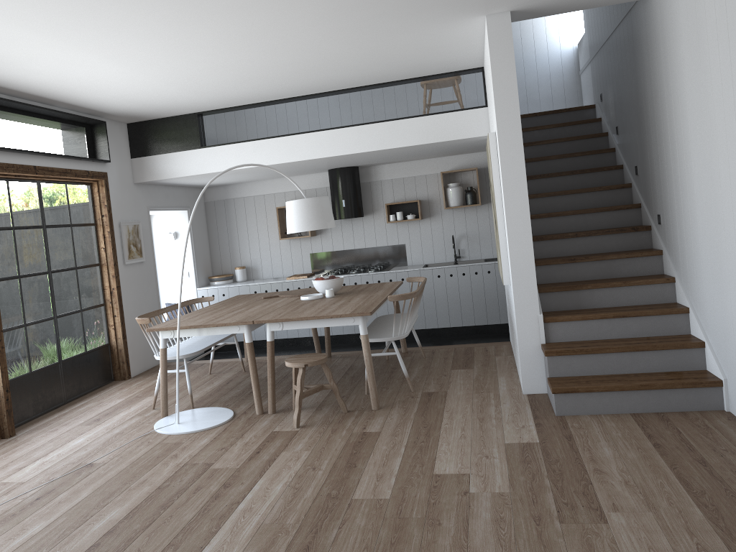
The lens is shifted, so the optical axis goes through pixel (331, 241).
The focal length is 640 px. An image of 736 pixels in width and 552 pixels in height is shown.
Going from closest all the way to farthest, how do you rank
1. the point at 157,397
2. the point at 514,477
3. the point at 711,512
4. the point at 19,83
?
the point at 711,512 < the point at 514,477 < the point at 19,83 < the point at 157,397

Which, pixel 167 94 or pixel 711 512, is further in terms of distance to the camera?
pixel 167 94

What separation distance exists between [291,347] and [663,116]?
5.29 metres

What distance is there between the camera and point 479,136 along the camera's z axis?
6471 mm

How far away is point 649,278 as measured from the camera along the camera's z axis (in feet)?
16.0

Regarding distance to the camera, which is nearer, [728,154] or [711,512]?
[711,512]

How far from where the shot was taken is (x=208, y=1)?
3806mm

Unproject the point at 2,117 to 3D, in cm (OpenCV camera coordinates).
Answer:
(-290, -109, 559)

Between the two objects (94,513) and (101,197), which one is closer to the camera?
(94,513)

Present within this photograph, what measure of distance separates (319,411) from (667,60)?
3612 mm

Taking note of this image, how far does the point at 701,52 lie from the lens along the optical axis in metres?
3.84

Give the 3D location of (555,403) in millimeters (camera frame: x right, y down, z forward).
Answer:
(1494, 1076, 4229)

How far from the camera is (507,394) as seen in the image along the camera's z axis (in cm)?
483

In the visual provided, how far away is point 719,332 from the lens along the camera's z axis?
4.02 metres

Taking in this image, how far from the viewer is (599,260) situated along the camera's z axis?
16.9ft

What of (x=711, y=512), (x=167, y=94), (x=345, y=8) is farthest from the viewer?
(x=167, y=94)

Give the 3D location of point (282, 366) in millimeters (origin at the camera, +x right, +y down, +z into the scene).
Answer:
(-514, 1308, 6686)

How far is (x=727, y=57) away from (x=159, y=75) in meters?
4.11

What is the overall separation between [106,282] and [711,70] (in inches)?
227

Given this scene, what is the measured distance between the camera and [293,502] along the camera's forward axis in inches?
132

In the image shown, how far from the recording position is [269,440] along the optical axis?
4381 millimetres

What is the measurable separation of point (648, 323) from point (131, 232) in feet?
17.4

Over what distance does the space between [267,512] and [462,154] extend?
604cm
